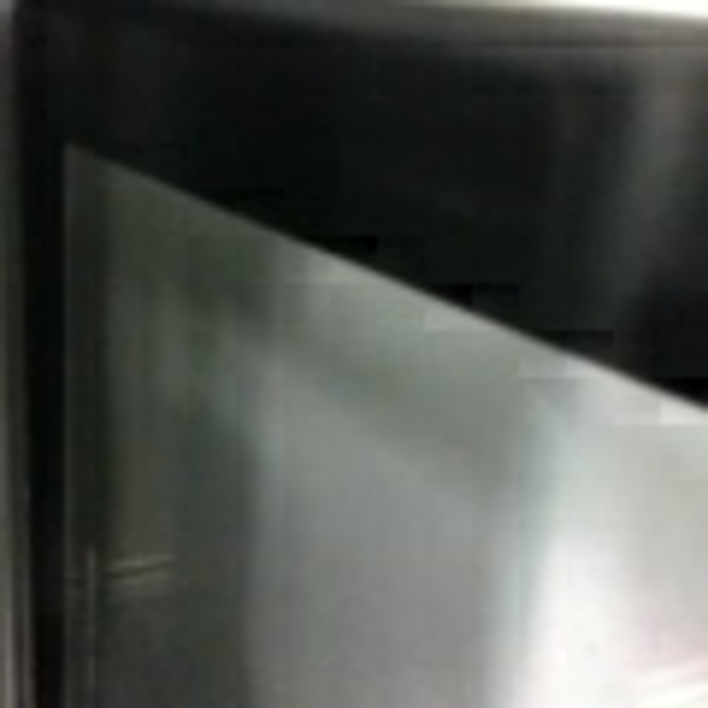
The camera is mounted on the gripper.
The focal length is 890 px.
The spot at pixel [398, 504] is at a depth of 15.8 centimetres.
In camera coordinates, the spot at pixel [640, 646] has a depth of 13.4 centimetres.
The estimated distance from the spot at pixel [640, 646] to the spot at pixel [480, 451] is 3.8 centimetres.
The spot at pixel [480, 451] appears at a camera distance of 14.6 centimetres.
